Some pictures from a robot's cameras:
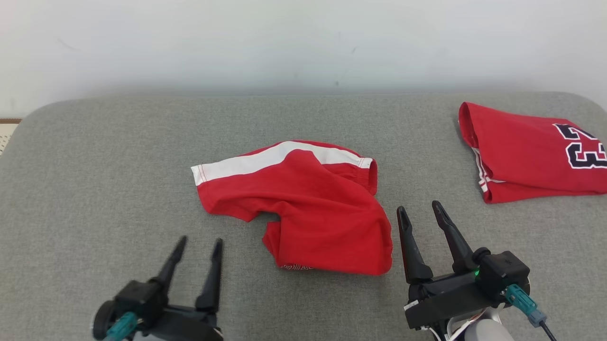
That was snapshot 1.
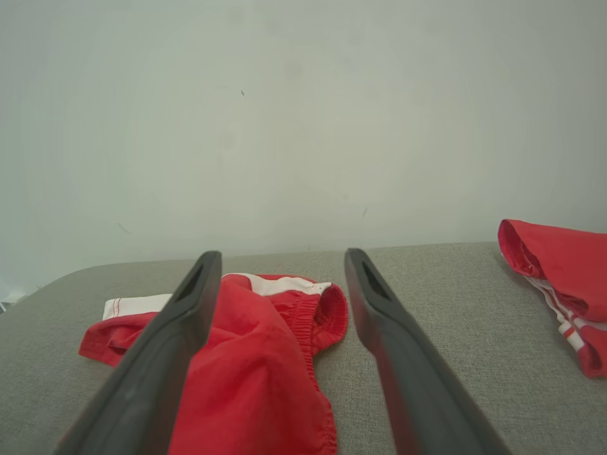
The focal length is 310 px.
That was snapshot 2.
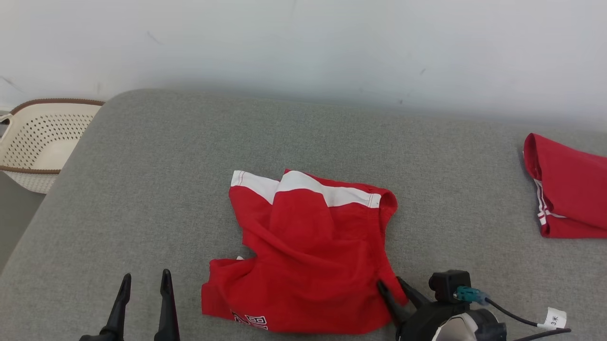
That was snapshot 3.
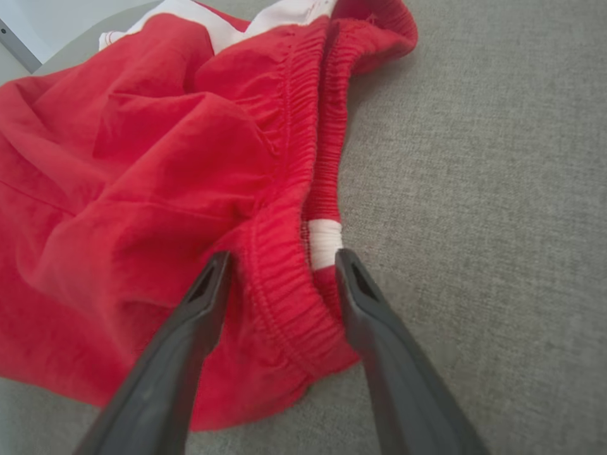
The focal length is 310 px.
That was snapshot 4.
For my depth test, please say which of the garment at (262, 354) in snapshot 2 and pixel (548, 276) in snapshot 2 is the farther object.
pixel (548, 276) in snapshot 2
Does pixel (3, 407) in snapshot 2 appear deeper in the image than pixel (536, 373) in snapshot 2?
yes
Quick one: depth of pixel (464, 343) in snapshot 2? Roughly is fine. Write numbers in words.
twenty-five centimetres
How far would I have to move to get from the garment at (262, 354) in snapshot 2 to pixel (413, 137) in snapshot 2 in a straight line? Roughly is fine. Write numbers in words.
forty-four centimetres
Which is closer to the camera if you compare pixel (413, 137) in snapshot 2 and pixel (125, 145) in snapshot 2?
pixel (413, 137) in snapshot 2
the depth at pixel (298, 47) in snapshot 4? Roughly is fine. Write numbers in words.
thirteen centimetres
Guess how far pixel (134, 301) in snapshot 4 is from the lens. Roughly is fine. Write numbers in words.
ten centimetres
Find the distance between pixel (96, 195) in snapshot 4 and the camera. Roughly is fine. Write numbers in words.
eleven centimetres
